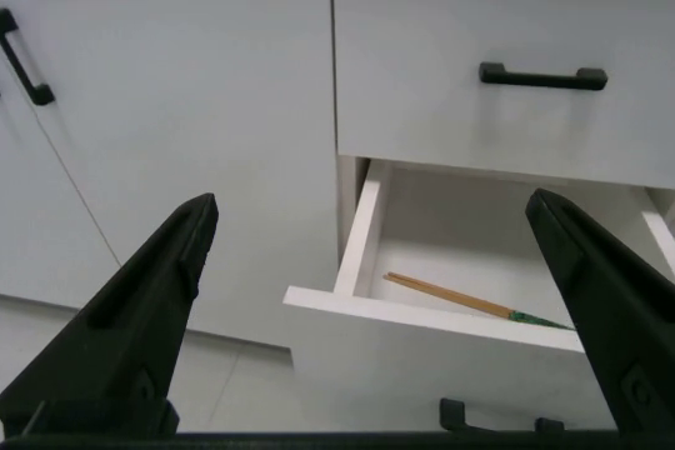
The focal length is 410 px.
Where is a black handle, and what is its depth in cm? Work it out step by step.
Position in the image: (590, 79)
Endpoints: (479, 72), (606, 80)
Size in pixels = sqrt((606 - 479)^2 + (80 - 72)^2) = 127 px
Real size: about 10.5 cm
Depth = focal length * real size / size in pixels = 410 * 10.5 / 127 = 33.9 cm
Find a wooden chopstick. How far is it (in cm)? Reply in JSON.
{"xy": [438, 291], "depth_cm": 53.4}
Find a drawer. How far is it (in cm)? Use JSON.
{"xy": [649, 131], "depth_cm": 37.8}
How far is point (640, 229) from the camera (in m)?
0.441
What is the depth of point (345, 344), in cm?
33.9
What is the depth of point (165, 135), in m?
0.486
